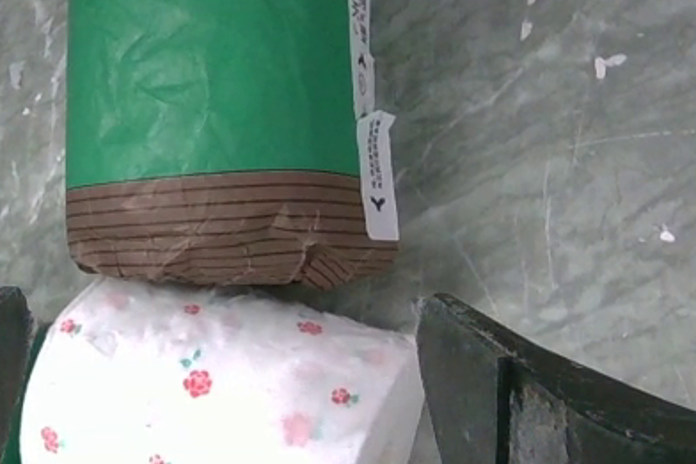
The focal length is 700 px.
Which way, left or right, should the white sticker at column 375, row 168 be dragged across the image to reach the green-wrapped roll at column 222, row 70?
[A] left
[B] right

A

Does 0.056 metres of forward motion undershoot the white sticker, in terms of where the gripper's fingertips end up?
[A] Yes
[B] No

A

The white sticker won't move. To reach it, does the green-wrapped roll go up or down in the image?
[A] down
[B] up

A

